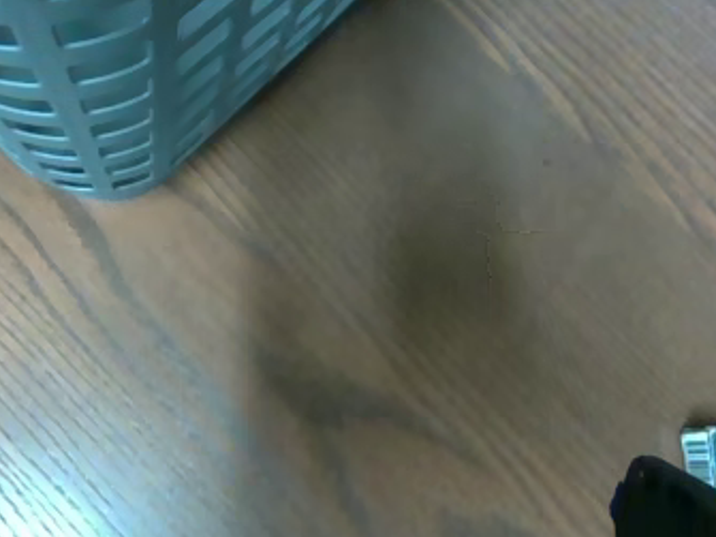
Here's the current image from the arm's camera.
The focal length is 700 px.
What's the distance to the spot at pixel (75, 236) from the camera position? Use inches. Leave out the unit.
13.0
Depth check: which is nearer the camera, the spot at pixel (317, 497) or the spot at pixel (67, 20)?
spot at pixel (67, 20)
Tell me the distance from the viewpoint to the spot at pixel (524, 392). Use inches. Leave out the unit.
14.3
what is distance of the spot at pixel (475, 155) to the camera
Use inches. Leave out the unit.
15.4
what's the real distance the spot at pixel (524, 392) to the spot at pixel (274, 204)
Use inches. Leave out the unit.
6.2
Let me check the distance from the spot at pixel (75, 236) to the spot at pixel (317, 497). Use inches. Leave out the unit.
6.8
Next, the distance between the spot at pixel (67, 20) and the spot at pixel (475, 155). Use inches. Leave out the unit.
10.6
